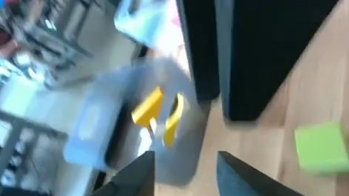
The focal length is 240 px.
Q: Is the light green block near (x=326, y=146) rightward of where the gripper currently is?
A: yep
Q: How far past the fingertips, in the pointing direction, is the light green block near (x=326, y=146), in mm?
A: 58 mm
